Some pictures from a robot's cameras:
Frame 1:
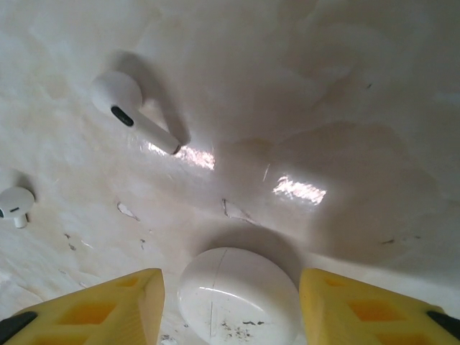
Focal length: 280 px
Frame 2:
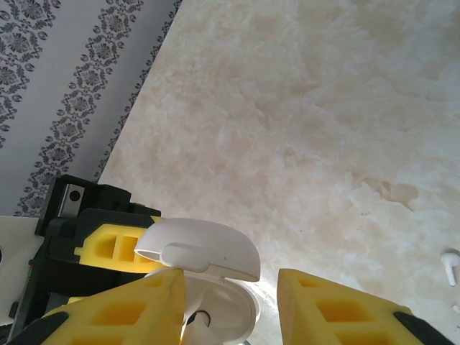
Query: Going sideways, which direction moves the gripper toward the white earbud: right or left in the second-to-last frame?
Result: Left
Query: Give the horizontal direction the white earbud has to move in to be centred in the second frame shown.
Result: Left
